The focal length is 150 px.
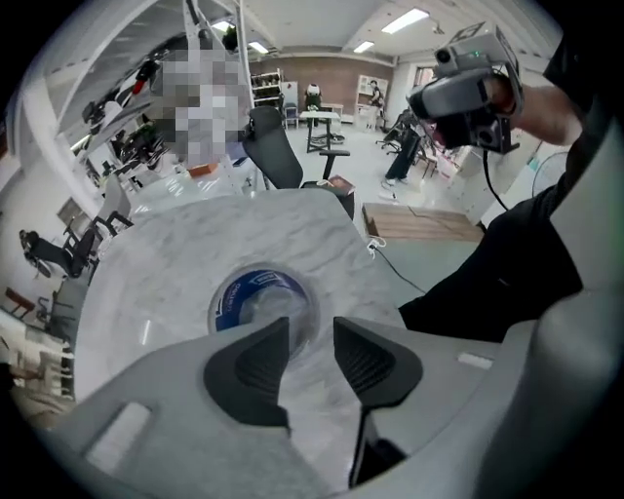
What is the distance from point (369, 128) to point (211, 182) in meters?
5.79

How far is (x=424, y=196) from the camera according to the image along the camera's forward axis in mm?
2092

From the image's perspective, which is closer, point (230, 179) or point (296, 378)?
point (296, 378)

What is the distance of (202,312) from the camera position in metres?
0.15

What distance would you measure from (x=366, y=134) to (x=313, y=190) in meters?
5.42

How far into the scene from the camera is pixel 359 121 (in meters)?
4.18

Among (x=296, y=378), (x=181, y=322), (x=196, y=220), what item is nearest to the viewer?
(x=296, y=378)

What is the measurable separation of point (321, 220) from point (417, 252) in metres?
1.57

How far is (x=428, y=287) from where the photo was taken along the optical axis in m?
1.15

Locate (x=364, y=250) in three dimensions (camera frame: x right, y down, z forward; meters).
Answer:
(0.074, 0.005, 0.202)

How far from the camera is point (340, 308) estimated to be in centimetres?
16.0

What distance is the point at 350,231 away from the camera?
0.730 ft

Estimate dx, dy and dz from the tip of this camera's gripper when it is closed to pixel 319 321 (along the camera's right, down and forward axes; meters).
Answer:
(0.000, 0.028, 0.042)

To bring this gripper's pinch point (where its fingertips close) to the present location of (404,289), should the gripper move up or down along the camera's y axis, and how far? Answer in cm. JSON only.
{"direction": "down", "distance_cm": 32.8}

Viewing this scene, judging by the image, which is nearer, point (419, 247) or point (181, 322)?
point (181, 322)

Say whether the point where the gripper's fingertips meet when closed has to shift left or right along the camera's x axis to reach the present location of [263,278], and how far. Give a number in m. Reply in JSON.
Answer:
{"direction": "left", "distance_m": 0.058}

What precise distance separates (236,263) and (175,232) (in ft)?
0.58

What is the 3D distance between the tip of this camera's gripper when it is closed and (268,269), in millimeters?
67

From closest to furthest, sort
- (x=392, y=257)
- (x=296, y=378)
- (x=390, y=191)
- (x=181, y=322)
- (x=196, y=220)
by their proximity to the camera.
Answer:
(x=296, y=378), (x=181, y=322), (x=196, y=220), (x=392, y=257), (x=390, y=191)

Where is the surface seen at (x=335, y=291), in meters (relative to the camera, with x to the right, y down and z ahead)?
(0.029, 0.054, 0.171)

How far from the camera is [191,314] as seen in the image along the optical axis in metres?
0.15

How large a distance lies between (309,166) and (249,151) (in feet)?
6.50

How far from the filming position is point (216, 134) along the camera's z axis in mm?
552

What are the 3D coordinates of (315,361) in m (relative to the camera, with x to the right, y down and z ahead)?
(0.004, 0.118, 0.130)

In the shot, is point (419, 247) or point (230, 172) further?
point (419, 247)

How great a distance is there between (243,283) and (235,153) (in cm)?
151.3

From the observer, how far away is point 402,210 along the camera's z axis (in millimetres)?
1662
